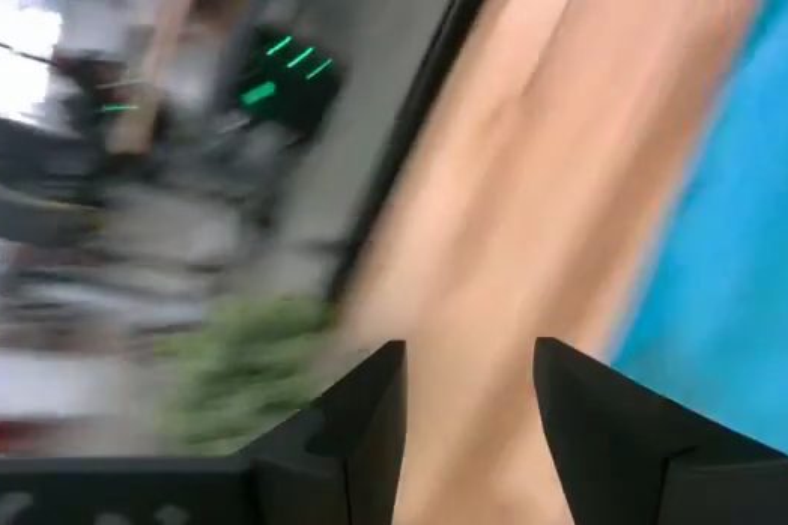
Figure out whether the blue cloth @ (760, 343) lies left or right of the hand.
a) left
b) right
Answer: b
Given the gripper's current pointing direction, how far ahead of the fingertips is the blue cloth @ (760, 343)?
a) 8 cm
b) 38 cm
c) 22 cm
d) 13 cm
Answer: a
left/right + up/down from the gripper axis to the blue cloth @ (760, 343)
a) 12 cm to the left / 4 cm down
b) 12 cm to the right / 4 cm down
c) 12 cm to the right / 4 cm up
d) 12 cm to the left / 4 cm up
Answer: b
